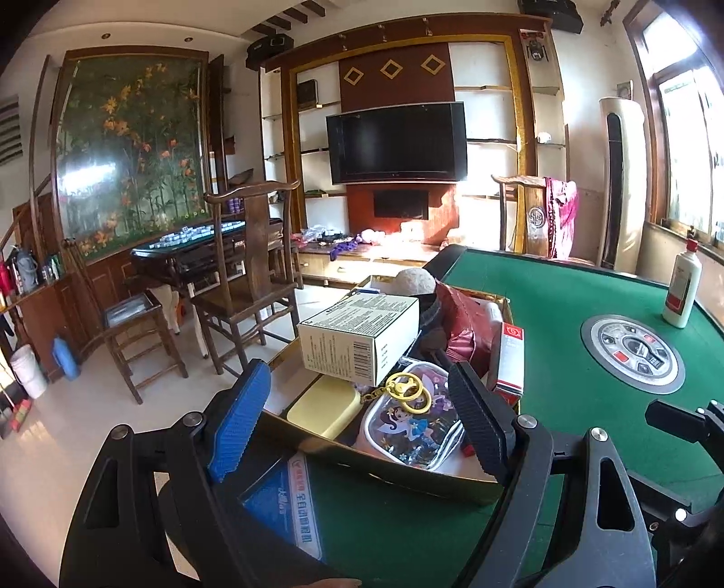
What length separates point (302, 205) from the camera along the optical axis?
282.2 centimetres

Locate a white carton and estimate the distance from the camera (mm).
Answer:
(358, 335), 194 mm

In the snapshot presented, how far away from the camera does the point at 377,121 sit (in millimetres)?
2061

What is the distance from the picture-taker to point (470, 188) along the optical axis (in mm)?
2089

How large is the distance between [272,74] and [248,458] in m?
3.43

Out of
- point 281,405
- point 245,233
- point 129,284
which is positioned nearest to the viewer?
point 281,405

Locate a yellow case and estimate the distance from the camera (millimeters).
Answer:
(324, 407), 213 millimeters

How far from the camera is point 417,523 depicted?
14.7 centimetres

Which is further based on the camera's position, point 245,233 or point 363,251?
point 363,251

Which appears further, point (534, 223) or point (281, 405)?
point (534, 223)

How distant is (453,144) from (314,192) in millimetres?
1479

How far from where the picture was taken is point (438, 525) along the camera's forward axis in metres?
0.14

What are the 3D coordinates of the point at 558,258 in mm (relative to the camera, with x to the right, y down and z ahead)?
(972, -182, 1095)

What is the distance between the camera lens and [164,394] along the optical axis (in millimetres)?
1249

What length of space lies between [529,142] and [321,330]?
7.612ft

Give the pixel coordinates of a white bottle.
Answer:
(681, 290)

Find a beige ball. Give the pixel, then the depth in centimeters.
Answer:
(414, 281), 38.0 centimeters

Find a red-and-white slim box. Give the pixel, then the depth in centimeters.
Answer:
(512, 362), 22.1 centimeters

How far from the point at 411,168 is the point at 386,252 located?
2.450 feet

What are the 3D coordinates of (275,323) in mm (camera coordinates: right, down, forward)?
(-586, 199, 1912)

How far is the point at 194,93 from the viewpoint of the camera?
214.5 cm

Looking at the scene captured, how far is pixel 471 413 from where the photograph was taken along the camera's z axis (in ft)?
0.27

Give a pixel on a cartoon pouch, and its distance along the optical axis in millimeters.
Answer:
[407, 430], 185 millimeters
